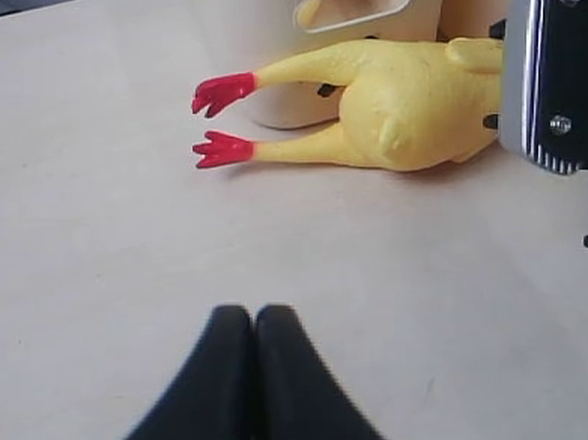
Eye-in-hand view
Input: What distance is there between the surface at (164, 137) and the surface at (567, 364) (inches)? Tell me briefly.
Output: Measured in 3D, the distance from the surface at (164, 137) to the surface at (567, 364) is 12.2 inches.
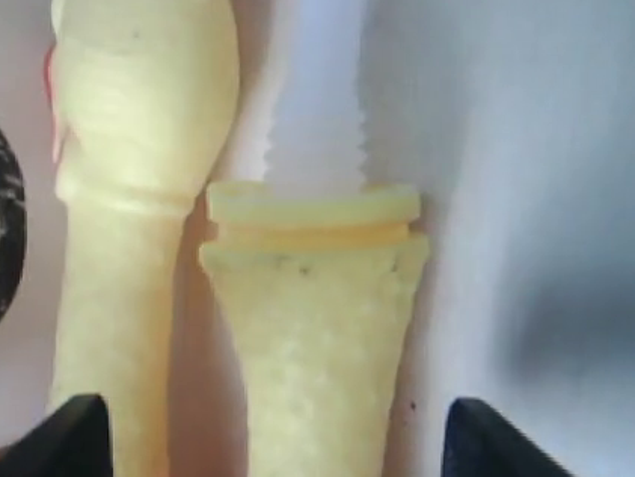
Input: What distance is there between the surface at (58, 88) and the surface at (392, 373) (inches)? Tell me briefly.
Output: Measured in 3D, the distance from the surface at (58, 88) to the surface at (392, 373) is 3.7 inches.
